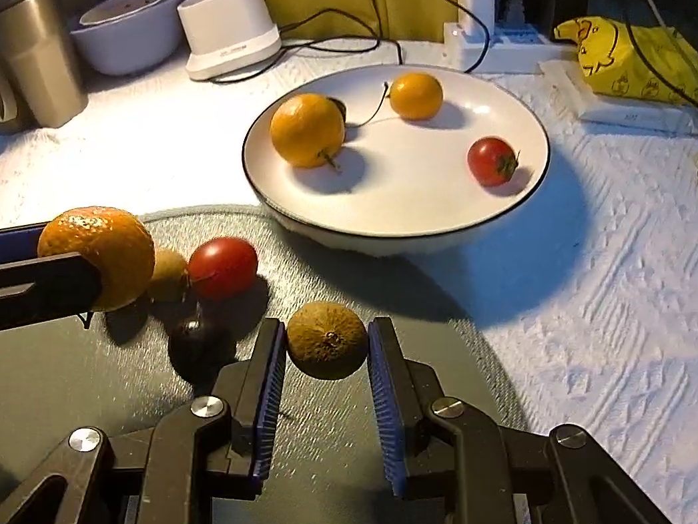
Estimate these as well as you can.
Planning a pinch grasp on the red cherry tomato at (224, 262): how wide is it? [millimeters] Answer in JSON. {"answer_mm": 32}
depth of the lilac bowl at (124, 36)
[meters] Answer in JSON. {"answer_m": 0.365}
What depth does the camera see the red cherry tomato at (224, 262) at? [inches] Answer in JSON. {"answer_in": 6.9}
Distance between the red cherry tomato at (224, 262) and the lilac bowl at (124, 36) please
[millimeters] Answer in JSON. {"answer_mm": 331}
